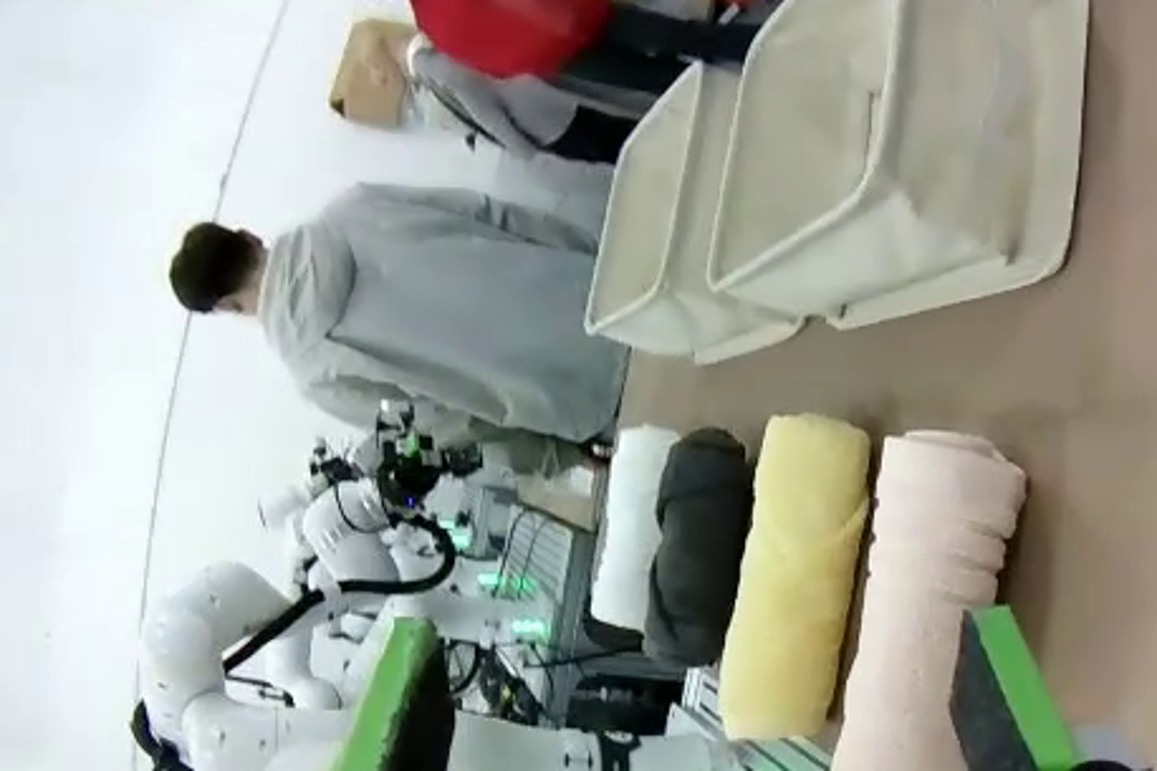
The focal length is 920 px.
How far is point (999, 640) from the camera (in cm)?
12.3
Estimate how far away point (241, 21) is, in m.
4.405
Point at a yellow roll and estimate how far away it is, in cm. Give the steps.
Pixel: (799, 572)
Edge pixels: (768, 735), (825, 417)
Span in pixels = √((825 − 768)² + (735 − 417)²) = 323 px
Real span ≈ 21.9 cm
Distance from the camera = focal length × real span ÷ span in pixels = 920 × 21.9 ÷ 323 = 62.4 cm
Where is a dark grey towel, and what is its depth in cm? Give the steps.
Pixel: (703, 504)
Edge pixels: (682, 663), (715, 430)
Span in pixels = √((715 − 682)² + (663 − 430)²) = 235 px
Real span ≈ 20.9 cm
Distance from the camera = focal length × real span ÷ span in pixels = 920 × 20.9 ÷ 235 = 81.8 cm
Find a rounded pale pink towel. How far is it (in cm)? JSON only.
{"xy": [951, 496], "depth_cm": 45.7}
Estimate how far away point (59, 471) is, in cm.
398.0
